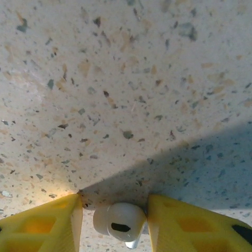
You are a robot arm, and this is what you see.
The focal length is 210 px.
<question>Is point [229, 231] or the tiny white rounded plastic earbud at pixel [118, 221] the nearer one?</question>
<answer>Point [229, 231]</answer>
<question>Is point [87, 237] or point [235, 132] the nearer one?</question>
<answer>Point [235, 132]</answer>
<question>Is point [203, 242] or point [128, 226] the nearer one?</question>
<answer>Point [203, 242]</answer>
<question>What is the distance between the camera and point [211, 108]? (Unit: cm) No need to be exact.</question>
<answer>Around 7 centimetres</answer>
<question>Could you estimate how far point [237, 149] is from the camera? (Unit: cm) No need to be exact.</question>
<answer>Around 8 centimetres</answer>
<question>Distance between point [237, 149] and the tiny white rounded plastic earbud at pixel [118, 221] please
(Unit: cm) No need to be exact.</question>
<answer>Around 5 centimetres</answer>
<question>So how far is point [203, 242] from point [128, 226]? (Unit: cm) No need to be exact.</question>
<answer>Around 3 centimetres</answer>
